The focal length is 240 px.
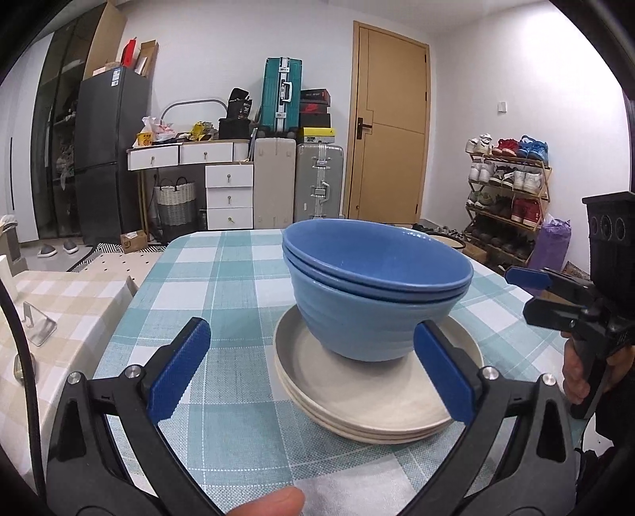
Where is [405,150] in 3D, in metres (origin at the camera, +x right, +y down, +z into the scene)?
(1.186, -1.240, 2.738)

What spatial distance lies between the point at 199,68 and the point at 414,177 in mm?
2906

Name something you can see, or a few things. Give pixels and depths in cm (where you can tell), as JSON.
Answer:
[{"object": "door", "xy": [389, 131], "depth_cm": 261.5}, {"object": "teal checked tablecloth", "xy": [222, 278], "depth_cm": 46.0}, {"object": "shoe rack", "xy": [508, 190], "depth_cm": 150.8}, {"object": "beige checked cloth", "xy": [59, 301]}, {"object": "small metal stand", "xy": [37, 325]}]

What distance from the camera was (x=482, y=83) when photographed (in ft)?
5.665

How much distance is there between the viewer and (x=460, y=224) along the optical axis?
96.62 inches

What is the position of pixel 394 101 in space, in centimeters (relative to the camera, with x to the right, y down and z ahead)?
(103.5, -181.9, 249.0)

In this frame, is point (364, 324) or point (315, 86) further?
point (315, 86)

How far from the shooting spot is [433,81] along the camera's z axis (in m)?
2.466

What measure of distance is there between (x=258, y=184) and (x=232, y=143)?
16.65 inches

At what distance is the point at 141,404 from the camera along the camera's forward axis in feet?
0.158

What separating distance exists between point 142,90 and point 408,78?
3060mm

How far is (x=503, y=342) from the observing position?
27.8 centimetres

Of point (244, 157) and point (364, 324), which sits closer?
point (364, 324)

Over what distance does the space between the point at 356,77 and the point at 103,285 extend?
2.990 metres

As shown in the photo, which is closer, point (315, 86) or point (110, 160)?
point (110, 160)

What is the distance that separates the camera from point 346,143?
2.563 meters

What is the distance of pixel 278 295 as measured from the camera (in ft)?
1.376

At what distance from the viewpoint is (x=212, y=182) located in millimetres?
1893
